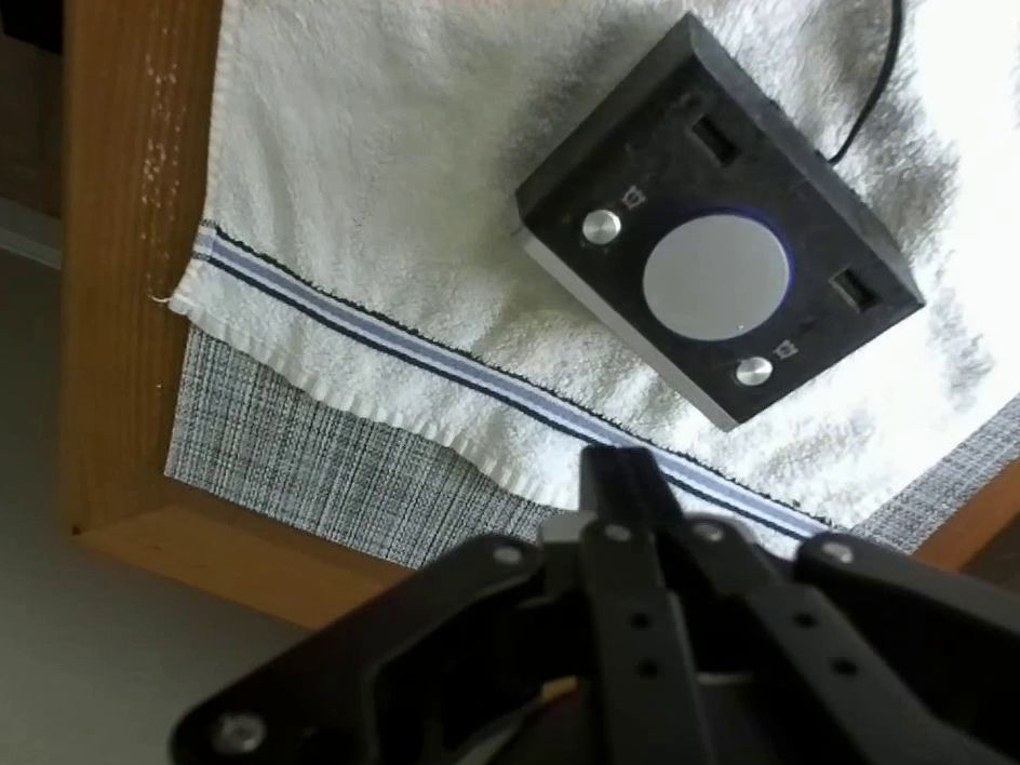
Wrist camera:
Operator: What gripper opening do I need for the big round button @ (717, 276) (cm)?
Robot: About 4.0 centimeters.
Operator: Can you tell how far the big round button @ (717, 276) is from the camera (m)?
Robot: Depth: 0.218 meters.
